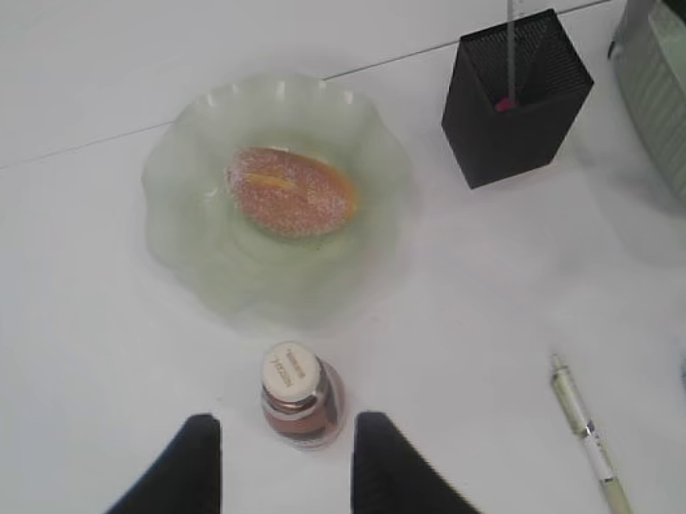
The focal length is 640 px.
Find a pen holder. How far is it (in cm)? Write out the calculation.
Pixel: (500, 143)
Edge pixels: (443, 120), (588, 72)
Span in pixels = sqrt((588 - 443)^2 + (120 - 72)^2) = 153 px
Physical span ≈ 12.2 cm
Distance from the camera = focal length * physical span / span in pixels = 640 * 12.2 / 153 = 51.0 cm
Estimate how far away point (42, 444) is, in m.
0.523
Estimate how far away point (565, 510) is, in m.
0.458
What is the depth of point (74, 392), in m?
0.534
